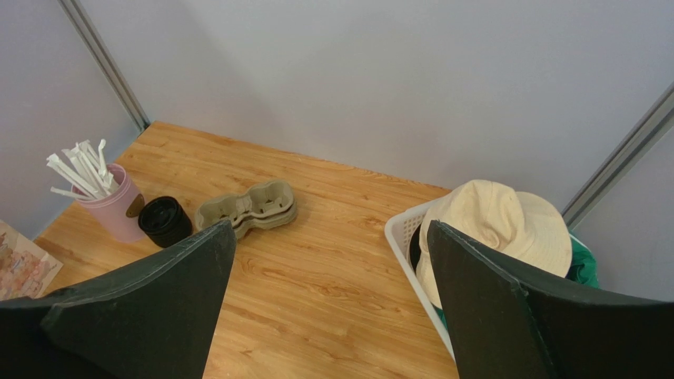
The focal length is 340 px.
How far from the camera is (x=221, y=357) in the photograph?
2.029 ft

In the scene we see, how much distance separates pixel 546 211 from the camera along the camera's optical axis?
53.1 cm

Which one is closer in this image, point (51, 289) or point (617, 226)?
point (617, 226)

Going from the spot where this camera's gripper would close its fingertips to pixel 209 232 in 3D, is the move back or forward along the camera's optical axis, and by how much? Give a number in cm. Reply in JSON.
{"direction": "back", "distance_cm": 2.6}

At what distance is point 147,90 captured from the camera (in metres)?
0.956

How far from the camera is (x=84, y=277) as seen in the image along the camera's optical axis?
726mm

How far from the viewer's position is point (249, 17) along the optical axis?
67.1 cm

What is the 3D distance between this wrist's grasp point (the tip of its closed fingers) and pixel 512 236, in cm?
44.7

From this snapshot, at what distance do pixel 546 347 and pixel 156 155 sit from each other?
104.5 centimetres

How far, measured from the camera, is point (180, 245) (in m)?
0.111

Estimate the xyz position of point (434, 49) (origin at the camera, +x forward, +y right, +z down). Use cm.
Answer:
(59.7, 18.0, -24.5)

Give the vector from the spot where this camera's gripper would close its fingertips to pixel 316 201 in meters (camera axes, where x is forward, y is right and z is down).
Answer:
(0.682, -0.038, 0.016)

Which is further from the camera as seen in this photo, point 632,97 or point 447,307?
point 632,97

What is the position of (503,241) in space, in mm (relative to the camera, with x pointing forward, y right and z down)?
(513, 259, 81)

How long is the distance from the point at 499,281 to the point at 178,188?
2.968 feet

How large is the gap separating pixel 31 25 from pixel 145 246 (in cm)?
54.8

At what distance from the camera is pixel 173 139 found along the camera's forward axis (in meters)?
0.996

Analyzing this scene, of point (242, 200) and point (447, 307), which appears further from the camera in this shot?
point (242, 200)

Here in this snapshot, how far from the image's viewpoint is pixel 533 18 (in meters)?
0.511

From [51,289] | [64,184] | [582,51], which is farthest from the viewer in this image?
[64,184]

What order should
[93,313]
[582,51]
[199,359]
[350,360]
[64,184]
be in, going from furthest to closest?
[64,184]
[350,360]
[582,51]
[199,359]
[93,313]

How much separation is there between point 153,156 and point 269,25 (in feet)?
1.731

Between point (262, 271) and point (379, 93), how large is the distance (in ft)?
1.467

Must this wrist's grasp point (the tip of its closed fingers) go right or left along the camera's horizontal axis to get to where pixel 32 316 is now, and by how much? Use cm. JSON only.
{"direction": "left", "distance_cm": 4.4}

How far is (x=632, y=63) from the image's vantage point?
1.670 ft

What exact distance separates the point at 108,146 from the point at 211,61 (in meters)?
0.458

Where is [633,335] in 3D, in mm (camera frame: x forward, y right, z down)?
(50, 44, 22)
